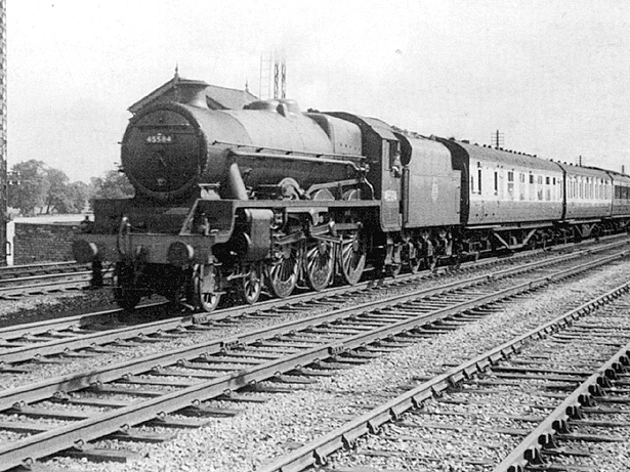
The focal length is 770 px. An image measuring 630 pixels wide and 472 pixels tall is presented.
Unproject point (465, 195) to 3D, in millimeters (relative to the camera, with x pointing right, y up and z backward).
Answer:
(3625, 987, -18622)

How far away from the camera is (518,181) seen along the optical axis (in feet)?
75.3

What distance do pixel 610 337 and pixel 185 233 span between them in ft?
17.4

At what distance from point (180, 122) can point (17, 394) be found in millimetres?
5404

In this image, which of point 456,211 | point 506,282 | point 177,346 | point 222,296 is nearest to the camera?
point 177,346

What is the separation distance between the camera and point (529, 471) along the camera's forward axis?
447 centimetres

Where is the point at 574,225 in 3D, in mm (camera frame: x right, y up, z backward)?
(10137, 401, -30268)

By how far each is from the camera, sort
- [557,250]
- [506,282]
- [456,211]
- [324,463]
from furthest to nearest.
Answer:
[557,250]
[456,211]
[506,282]
[324,463]

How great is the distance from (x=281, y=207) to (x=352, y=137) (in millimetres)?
3496

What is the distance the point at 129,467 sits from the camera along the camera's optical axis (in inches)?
177

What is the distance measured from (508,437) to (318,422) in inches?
51.5

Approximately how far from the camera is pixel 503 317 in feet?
35.0

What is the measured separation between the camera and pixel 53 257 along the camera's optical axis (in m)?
24.3

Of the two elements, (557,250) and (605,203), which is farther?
(605,203)

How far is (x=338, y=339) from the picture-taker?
8.48 metres

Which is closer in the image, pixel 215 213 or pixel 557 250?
pixel 215 213

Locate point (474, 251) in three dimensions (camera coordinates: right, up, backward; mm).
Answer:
(4196, -403, -20311)

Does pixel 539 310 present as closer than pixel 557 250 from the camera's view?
Yes

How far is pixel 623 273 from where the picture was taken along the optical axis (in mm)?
17523

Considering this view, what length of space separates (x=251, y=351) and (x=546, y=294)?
23.5ft

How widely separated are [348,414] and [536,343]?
148 inches

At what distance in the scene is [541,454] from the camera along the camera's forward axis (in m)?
4.77

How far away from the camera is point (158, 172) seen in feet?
34.8
